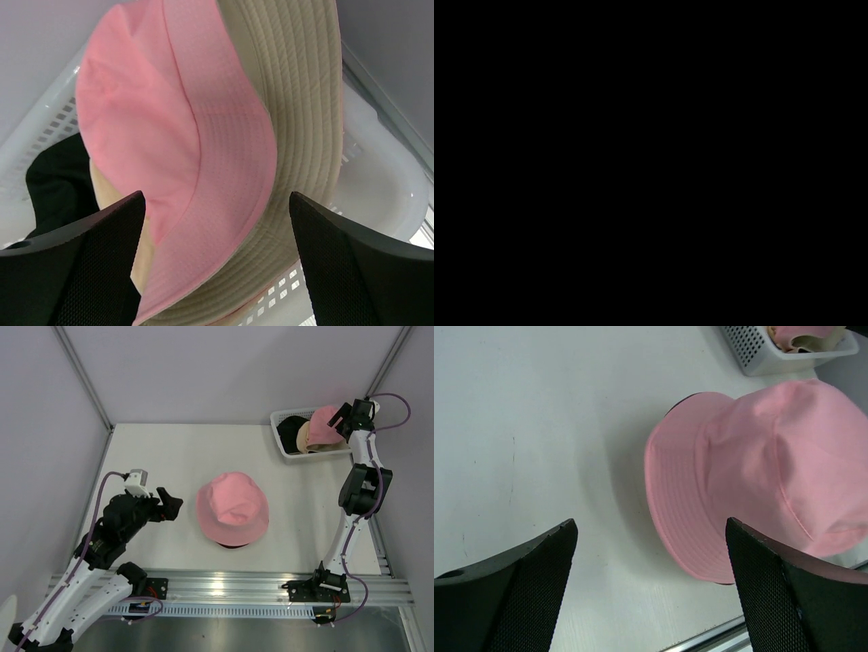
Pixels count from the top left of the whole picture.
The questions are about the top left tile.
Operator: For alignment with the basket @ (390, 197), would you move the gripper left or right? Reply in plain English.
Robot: The side of the gripper that the basket @ (390, 197) is on is the right.
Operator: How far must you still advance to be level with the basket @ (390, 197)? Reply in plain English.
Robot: The basket @ (390, 197) lies ahead of the gripper tips, along the gripper axis, by 0.016 metres.
